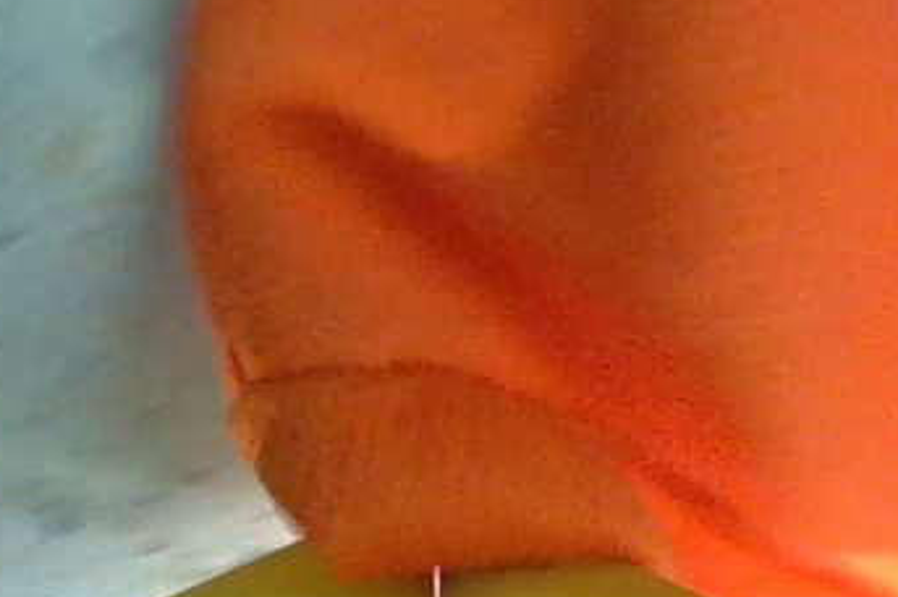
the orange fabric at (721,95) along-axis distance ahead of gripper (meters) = 0.014
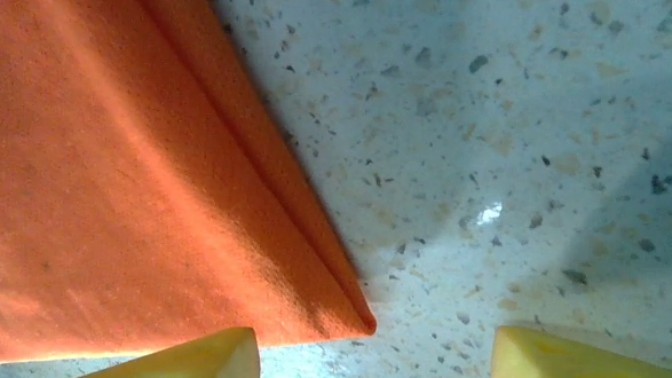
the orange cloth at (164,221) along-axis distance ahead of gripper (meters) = 0.031
